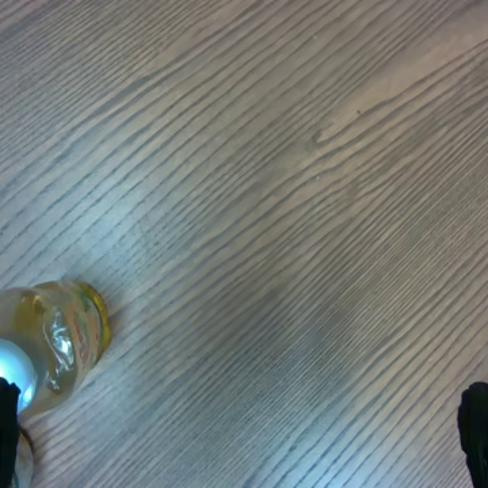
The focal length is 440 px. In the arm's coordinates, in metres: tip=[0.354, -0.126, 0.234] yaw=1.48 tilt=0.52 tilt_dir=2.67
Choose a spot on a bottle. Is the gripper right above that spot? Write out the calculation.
Bottle: pixel (38, 317)
Spot straight below the gripper: (184, 304)
Error right in the image: about -0.076 m
Error up in the image: about 0.004 m
Image right, in the arm's axes = (cos(yaw), sin(yaw)) = (cos(1.48), sin(1.48)) = (0.091, 0.996)
Image up, in the arm's axes = (-sin(yaw), cos(yaw)) = (-0.996, 0.091)
Move = error right * image right + error up * image up = -0.076 * (0.091, 0.996) + 0.004 * (-0.996, 0.091) = (-0.011, -0.075) m
New position = tip + move = (0.354, -0.126) + (-0.011, -0.075) = (0.343, -0.201) m
Length of the move = sqrt((-0.011)^2 + (-0.075)^2) = 0.076 m
Lined up (within 0.02 m)? 0.076 >= 0.02, so no
